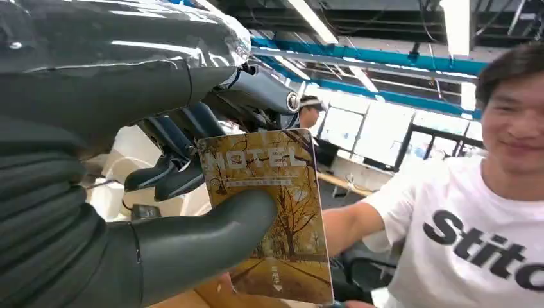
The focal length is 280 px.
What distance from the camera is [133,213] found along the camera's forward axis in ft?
1.845

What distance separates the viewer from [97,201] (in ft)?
1.583

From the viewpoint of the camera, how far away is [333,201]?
91.55 inches
